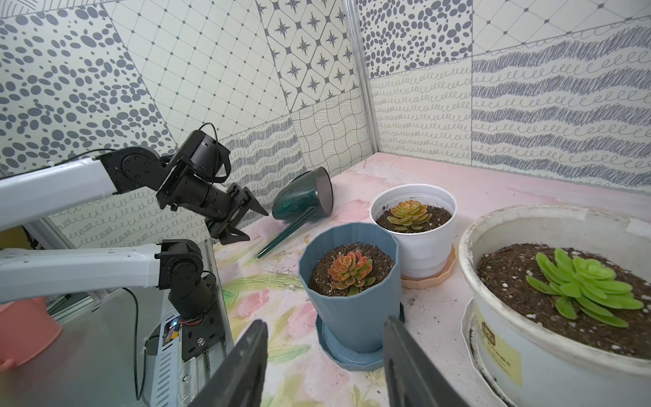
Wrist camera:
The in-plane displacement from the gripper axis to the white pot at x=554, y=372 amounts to 178 millimetres right and 101 millimetres down.
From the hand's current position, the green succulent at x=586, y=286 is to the right.
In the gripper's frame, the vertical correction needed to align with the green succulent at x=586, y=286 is 54 millimetres down.
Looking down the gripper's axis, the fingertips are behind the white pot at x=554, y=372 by 40 millimetres.
